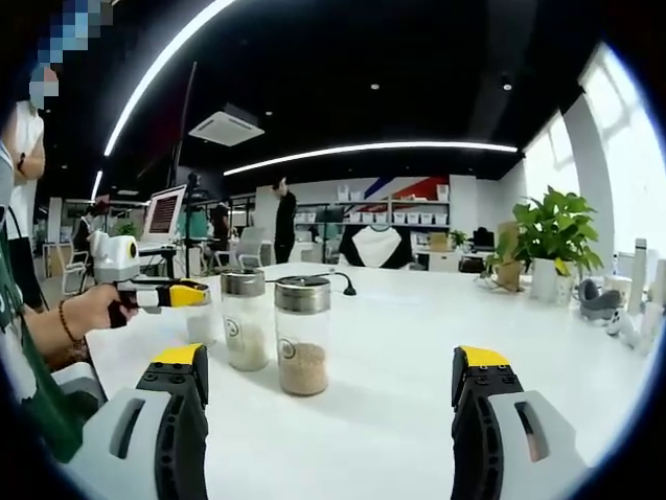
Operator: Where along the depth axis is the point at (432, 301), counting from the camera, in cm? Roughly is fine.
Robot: 55
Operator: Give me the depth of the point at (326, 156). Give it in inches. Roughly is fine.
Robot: 189
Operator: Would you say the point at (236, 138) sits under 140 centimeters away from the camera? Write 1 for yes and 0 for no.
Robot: 0
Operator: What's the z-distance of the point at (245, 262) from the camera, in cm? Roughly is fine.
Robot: 245
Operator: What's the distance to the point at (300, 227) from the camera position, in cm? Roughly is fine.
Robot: 558
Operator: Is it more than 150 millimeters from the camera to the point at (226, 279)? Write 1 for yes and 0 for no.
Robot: 1
